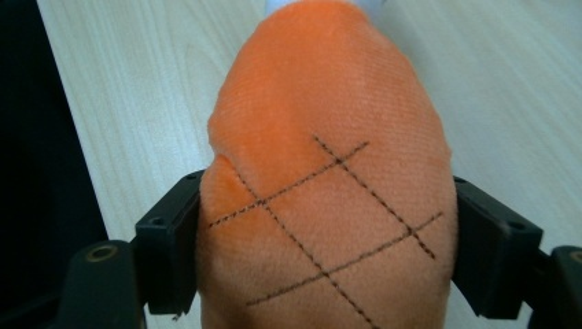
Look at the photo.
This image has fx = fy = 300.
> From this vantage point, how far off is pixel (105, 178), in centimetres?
Close to 14.2 centimetres.
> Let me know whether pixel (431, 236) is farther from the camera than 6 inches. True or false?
False
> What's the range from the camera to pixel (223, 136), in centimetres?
It's about 7.4 centimetres away.
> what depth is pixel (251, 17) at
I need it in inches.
It's roughly 6.0 inches from the lens.
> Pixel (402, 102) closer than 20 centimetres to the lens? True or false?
True
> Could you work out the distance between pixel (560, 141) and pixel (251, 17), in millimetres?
Around 153 millimetres, point to point.
